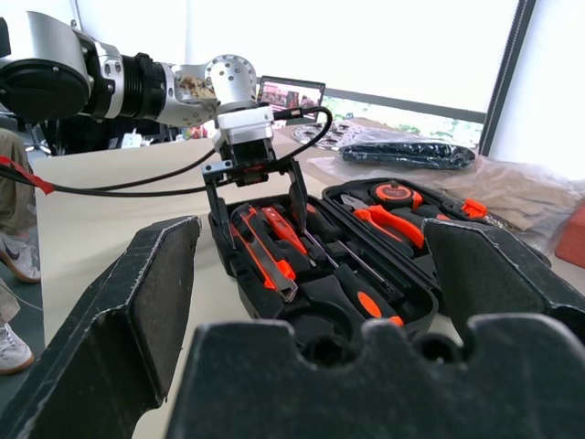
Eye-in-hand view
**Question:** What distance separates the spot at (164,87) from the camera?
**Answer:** 0.342 m

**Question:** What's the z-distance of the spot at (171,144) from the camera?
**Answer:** 0.736 m

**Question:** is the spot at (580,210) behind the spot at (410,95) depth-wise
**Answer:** nope

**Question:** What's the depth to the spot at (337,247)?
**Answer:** 0.372 m

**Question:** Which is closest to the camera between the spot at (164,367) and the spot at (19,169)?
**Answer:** the spot at (164,367)

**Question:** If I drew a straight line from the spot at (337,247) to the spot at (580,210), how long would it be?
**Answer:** 0.296 m

